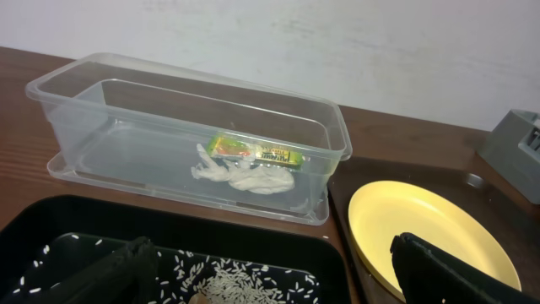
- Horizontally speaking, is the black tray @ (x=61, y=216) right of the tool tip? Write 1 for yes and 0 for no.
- 0
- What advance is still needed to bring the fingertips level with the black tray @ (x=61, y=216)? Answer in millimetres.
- 116 mm
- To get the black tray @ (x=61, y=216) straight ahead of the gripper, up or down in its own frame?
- down
